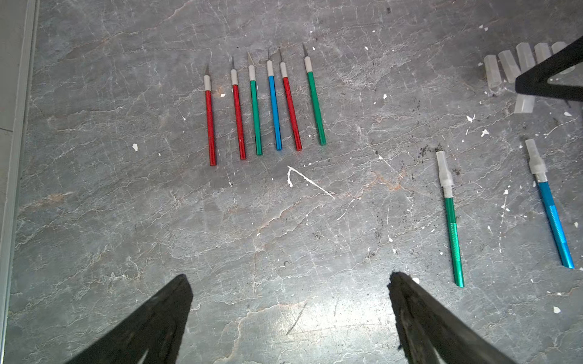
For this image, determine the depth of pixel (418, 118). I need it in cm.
26.5 cm.
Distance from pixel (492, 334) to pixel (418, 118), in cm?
24.7 cm.
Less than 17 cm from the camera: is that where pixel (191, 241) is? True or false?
False.
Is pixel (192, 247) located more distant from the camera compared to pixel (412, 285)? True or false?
True.
